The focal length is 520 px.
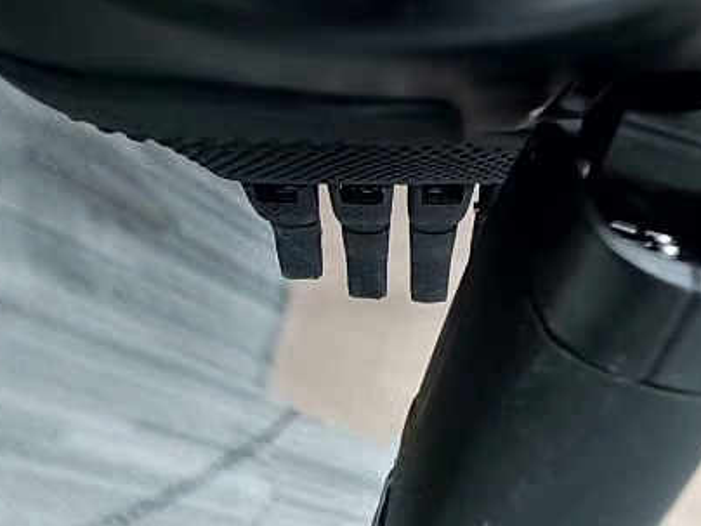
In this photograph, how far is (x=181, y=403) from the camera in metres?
0.677

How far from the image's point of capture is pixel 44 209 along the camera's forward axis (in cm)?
58.8

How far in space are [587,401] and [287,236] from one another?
127 mm

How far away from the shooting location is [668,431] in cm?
4.9

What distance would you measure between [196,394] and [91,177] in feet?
0.924

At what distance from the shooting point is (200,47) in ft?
0.179

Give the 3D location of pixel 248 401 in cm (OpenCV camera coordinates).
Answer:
(-13.4, 18.6, 72.6)

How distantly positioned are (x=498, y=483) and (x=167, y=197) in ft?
2.110

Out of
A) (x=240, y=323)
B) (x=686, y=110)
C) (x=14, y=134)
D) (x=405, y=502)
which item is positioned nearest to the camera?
(x=686, y=110)

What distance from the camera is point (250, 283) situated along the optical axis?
70.5 centimetres

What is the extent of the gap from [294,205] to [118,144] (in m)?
0.542

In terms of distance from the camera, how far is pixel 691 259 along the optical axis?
0.044 meters

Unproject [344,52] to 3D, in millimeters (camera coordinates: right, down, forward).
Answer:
(0, -21, 52)

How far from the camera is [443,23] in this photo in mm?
48

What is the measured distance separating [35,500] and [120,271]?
10.07 inches

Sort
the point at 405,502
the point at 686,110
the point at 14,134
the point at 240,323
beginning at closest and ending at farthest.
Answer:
1. the point at 686,110
2. the point at 405,502
3. the point at 14,134
4. the point at 240,323

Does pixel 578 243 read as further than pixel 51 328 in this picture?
No

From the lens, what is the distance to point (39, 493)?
0.604 m

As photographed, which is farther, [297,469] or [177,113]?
[297,469]

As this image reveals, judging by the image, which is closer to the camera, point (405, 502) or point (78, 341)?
point (405, 502)

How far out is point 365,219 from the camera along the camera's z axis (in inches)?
5.81

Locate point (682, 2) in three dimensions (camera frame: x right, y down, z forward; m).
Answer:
(0.030, -0.023, 0.044)

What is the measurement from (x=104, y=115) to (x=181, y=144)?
16 millimetres
